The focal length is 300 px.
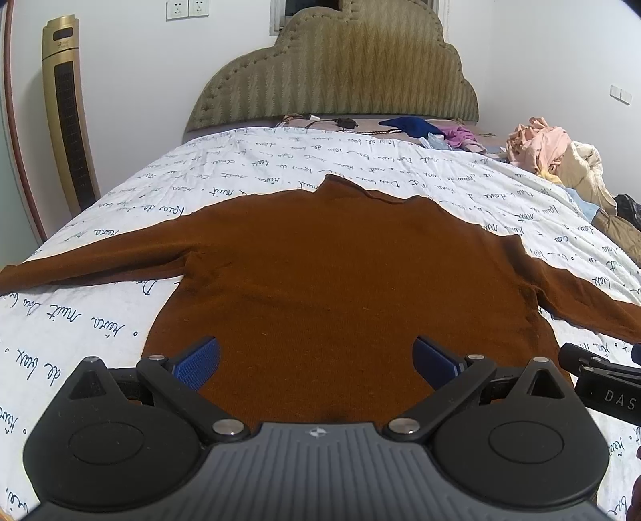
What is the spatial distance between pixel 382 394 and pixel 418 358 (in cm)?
9.5

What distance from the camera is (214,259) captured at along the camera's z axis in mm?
299

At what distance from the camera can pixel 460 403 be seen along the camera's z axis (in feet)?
0.217

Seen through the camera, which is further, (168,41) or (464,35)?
(464,35)

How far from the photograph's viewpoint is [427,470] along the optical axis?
0.145 ft

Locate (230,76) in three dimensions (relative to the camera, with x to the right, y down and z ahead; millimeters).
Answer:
(-341, -746, 995)

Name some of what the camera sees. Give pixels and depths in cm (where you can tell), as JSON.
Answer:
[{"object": "olive padded headboard", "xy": [333, 80], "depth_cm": 123.6}, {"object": "gold tower fan", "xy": [68, 120]}, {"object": "brown long-sleeved sweater", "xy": [341, 281], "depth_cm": 30.0}]

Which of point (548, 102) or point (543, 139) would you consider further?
point (548, 102)

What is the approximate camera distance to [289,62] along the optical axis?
3.534 feet

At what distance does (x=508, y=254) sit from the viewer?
0.360 metres

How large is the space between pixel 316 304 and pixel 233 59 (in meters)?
1.181

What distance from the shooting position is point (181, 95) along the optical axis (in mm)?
969

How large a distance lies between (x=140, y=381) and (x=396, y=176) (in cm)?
56.4

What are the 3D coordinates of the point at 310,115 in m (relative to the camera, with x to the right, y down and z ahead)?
(-0.025, -0.667, 1.240)

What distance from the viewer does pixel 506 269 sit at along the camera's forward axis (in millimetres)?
338

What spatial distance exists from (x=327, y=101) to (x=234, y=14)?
0.615 m

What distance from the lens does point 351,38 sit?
3.733 ft

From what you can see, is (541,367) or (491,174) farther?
(491,174)
